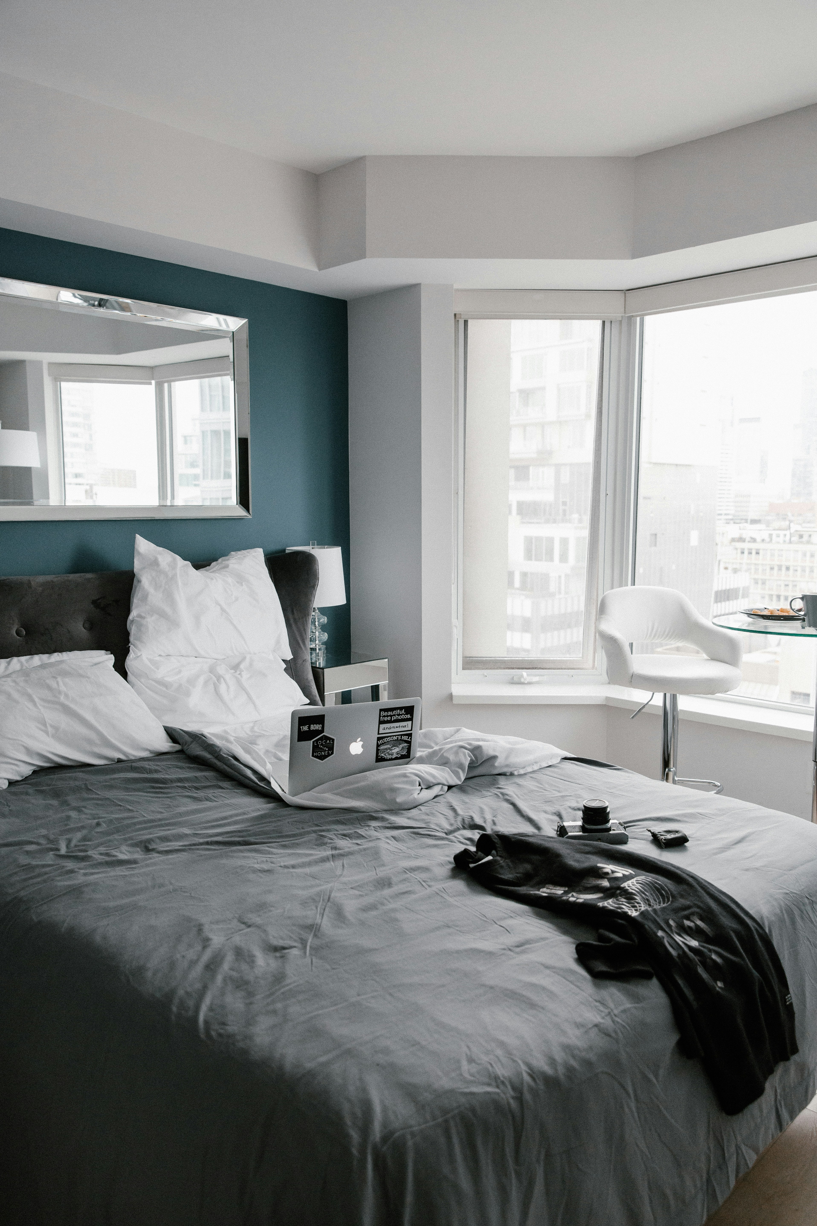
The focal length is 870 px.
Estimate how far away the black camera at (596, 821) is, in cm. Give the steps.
Edge pixels: (556, 826), (628, 835)
Physical span ≈ 17.5 cm
Span in pixels = √((628 − 556)² + (835 − 826)²) = 73 px
Distance = focal length × physical span ÷ span in pixels = 870 × 17.5 ÷ 73 = 208.6 cm
